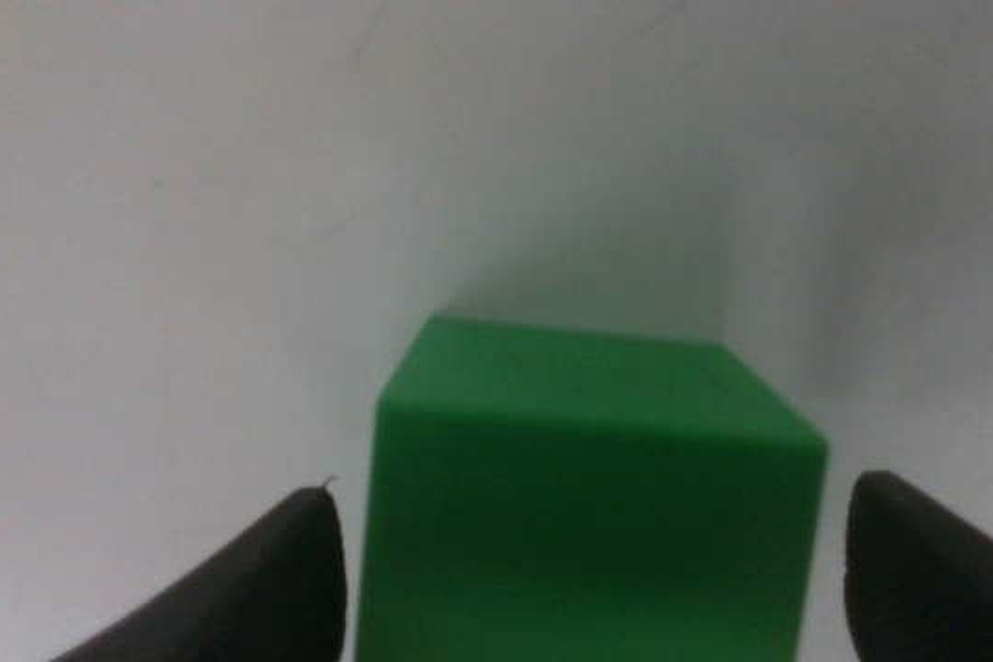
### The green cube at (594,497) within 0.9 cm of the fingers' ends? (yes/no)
no

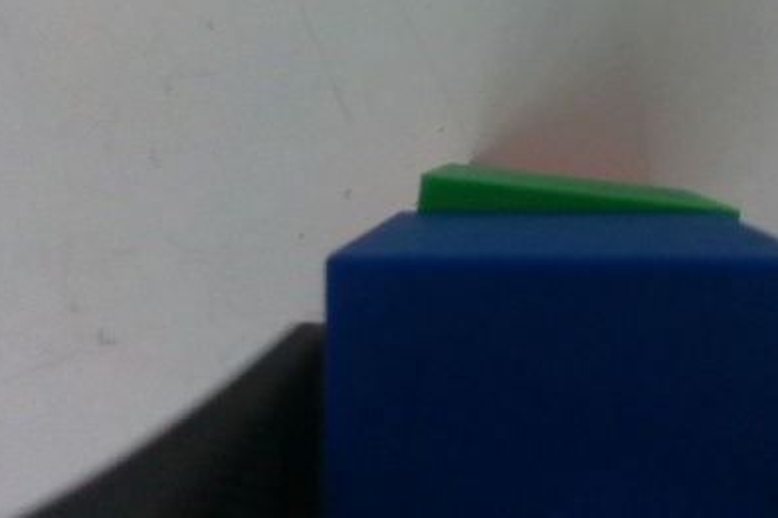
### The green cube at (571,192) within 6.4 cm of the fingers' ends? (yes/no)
no

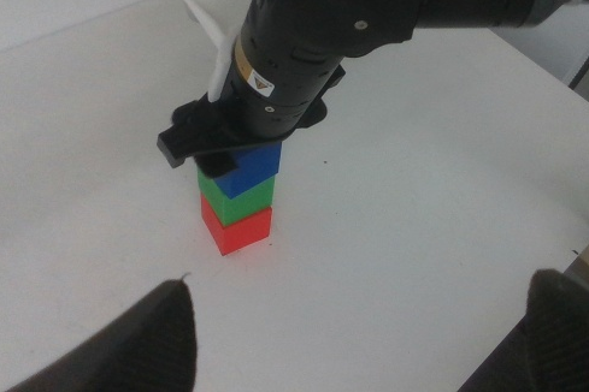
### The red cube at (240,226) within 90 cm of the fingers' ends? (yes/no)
yes

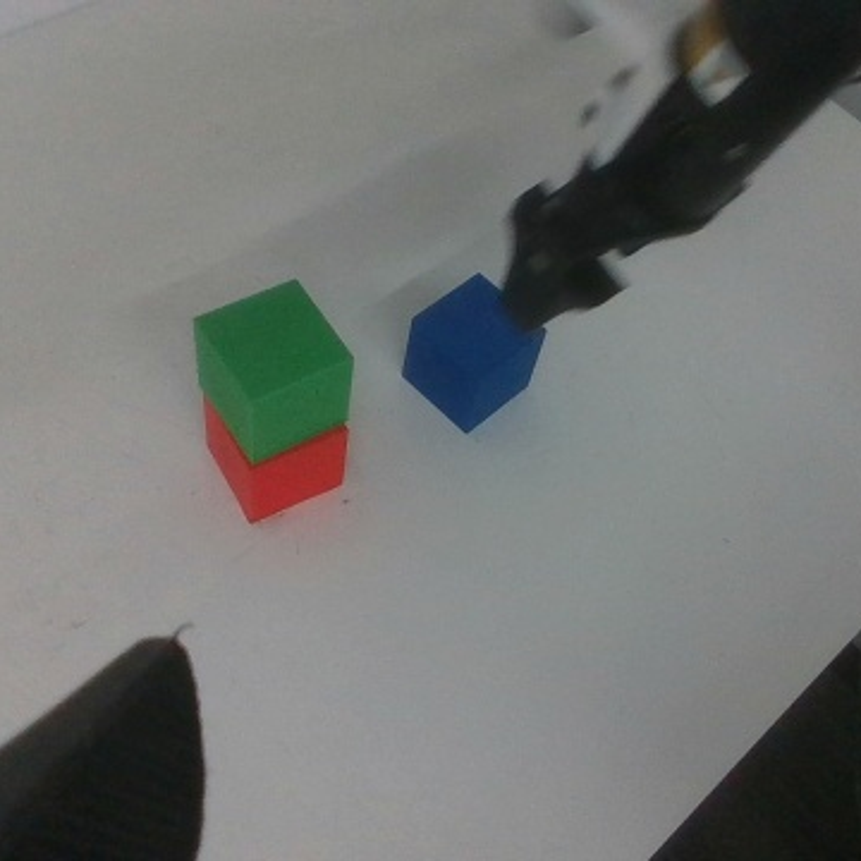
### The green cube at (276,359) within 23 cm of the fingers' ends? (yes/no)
no

